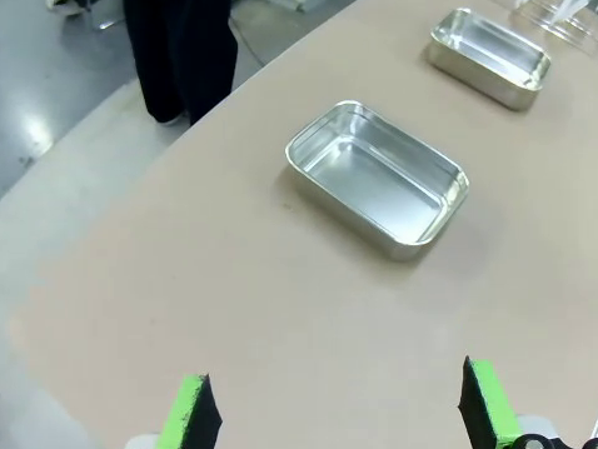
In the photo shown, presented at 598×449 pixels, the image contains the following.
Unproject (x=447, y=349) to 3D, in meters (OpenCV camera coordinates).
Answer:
(0.149, 0.126, 0.431)

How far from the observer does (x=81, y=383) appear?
1.303 ft

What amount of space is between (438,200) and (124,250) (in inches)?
14.32

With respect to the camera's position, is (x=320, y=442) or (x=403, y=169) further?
(x=403, y=169)

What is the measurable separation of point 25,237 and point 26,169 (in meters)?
0.329

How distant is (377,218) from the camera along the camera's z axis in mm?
505

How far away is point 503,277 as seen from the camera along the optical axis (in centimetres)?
47.4

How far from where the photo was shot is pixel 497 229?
50.5 cm

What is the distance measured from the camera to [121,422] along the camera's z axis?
1.252 ft

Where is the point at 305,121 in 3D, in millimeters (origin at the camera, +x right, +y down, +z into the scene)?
(8, -133, 577)

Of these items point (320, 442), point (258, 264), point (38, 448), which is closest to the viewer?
point (320, 442)

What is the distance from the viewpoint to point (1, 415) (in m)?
1.172

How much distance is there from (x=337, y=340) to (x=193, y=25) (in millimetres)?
1057

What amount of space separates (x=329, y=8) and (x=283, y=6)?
0.241 m

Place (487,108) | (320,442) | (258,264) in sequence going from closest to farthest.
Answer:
(320,442)
(258,264)
(487,108)

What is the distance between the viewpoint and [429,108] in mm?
602

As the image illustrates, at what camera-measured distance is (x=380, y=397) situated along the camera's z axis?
1.329ft

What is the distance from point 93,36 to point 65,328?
214.1cm

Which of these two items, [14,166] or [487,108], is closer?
[487,108]

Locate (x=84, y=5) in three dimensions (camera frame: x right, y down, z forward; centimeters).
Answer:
(-108.9, -110.4, 193.1)

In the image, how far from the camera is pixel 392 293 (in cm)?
46.1

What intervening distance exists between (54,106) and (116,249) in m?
1.722

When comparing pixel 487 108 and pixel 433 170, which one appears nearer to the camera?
pixel 433 170
